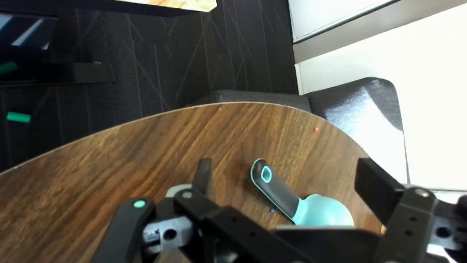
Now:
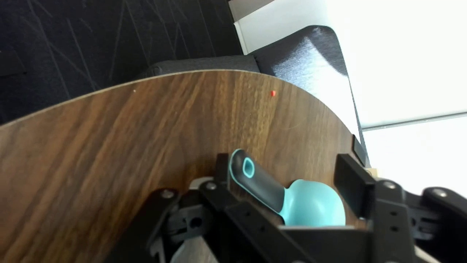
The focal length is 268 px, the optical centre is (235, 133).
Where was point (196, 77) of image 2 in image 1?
[259, 107]
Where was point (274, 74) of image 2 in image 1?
[324, 117]
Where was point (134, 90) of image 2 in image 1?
[219, 108]
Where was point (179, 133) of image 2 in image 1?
[241, 142]
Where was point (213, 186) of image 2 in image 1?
on the gripper
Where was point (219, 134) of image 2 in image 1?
[267, 150]
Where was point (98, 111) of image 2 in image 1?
[198, 117]
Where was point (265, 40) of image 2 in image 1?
[322, 84]
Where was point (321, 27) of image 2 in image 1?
[380, 80]
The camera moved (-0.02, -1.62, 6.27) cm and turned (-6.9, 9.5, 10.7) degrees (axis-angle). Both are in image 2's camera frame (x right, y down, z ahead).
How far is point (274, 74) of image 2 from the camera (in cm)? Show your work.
Same point in image 1: (324, 117)
Lens distortion: small
Corrected for the turn = (324, 117) rotated by (6.9, -9.5, -10.7) degrees = (271, 74)
Shift in x = 271 - 274 = -3 px, too small to triangulate
Depth by eye ~ 135.8 cm
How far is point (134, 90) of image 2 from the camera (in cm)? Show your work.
Same point in image 1: (219, 108)
Lens distortion: small
Corrected for the turn = (219, 108) rotated by (6.9, -9.5, -10.7) degrees = (165, 82)
Shift in x = 165 - 134 = 31 px
Pixels from centre = 165 - 235 = -70 px
Depth = (focal length * move right - pixels from centre * move ahead) / shift = (268 * (-0.02) - (-70) * 6.27) / 31 = (-5.36 - (-438.9)) / 31 = 433.54 / 31 = 14.0 cm
